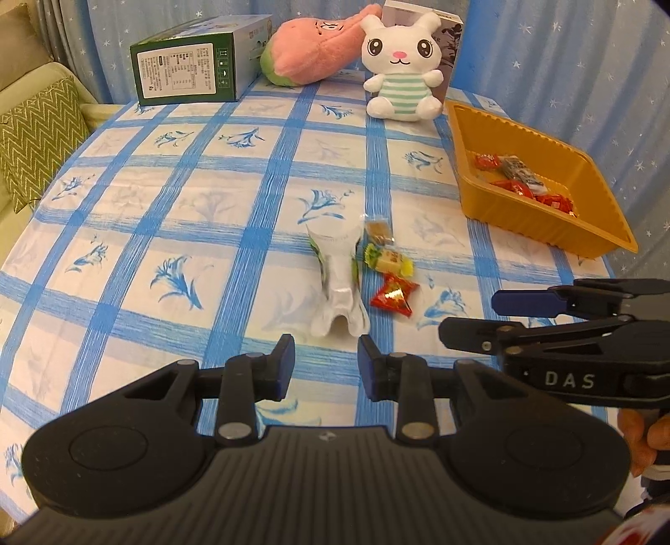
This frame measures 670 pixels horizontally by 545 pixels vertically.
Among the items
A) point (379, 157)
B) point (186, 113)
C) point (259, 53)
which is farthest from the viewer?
point (259, 53)

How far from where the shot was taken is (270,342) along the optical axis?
0.770ft

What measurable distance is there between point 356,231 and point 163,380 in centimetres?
25.0

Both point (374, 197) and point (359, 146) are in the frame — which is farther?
point (359, 146)

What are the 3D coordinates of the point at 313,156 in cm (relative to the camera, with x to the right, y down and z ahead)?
(-1.7, -13.6, 37.6)

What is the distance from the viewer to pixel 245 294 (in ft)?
0.847

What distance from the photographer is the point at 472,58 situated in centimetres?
57.8

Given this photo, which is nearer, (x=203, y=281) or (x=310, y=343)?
(x=310, y=343)

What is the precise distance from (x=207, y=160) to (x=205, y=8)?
0.663 m

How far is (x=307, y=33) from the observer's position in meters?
0.440

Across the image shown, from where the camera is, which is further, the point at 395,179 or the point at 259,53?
the point at 259,53

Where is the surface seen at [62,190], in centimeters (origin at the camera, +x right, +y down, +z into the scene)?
(-37.7, -10.6, 31.7)

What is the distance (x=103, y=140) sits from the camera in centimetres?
38.9

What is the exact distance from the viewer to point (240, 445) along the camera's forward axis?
57mm

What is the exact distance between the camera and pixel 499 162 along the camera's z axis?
0.379 metres

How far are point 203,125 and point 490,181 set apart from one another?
1.389 feet

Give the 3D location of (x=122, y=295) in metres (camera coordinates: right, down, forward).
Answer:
(-0.188, 0.028, 0.244)

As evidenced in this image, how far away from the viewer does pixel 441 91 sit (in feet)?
1.549

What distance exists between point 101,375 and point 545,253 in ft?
1.576

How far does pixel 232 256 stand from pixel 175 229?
75 millimetres

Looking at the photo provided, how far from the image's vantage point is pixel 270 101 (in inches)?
18.49

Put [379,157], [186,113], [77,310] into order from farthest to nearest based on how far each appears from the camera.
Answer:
[186,113] → [379,157] → [77,310]

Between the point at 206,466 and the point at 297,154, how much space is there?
0.371m
